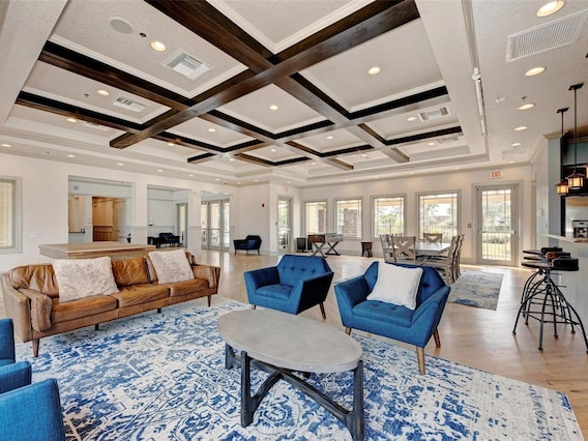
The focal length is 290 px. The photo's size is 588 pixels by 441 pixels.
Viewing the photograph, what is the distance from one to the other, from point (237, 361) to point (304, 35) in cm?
319

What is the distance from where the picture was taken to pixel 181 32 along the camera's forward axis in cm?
294

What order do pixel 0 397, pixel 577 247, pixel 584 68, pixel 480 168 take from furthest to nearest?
1. pixel 480 168
2. pixel 577 247
3. pixel 584 68
4. pixel 0 397

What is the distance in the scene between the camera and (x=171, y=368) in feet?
8.31

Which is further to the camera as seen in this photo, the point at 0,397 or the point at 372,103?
the point at 372,103

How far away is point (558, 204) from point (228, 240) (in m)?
10.1

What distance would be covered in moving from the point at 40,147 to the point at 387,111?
6.85m

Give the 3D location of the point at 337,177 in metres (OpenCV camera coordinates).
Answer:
(1.52, -1.51, 10.30)

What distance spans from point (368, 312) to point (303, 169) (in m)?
7.82

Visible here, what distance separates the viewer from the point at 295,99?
4.60 metres

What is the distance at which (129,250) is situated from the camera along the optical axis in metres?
5.41

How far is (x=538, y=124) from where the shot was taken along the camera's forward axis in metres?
4.85

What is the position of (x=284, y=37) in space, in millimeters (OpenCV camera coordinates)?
(-108, -1893, 3014)

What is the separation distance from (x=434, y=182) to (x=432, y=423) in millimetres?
8722

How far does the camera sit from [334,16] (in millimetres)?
2731

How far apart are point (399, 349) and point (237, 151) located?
5.54m

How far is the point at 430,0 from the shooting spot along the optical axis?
7.33ft

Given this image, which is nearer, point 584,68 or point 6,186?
point 584,68

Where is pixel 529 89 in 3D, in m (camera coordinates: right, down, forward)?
(2.83, -1.58, 3.61)

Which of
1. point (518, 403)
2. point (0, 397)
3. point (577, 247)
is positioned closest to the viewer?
point (0, 397)

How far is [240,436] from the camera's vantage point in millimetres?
1762

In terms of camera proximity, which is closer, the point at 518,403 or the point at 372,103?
the point at 518,403

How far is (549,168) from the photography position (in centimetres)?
552
